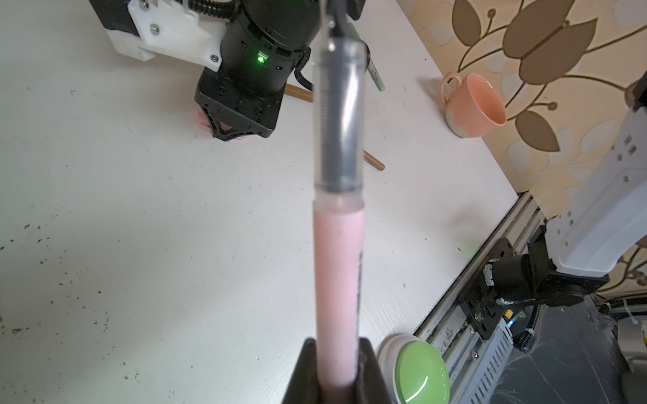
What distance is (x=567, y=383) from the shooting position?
0.441 metres

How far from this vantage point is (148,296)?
0.782ft

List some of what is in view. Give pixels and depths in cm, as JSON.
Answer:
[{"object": "pink pen", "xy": [338, 252], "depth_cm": 5.8}]

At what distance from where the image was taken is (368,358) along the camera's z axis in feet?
0.263

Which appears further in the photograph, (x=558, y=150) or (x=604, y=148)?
(x=558, y=150)

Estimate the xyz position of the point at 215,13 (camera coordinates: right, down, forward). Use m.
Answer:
(-0.081, -0.133, 0.208)

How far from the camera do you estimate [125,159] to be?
26.7 centimetres

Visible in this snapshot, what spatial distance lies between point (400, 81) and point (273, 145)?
328 millimetres

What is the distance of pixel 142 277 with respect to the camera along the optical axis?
0.241m

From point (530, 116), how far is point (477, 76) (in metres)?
0.172

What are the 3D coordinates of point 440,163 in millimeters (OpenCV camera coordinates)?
(223, -69, 501)

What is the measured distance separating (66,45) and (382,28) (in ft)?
1.714

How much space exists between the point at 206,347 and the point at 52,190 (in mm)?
176

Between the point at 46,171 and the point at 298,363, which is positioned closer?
the point at 298,363

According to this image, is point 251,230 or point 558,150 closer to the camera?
point 251,230

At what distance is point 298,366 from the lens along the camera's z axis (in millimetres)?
79

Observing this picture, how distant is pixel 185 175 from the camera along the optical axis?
0.287 metres

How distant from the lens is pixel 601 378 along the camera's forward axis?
0.491 meters
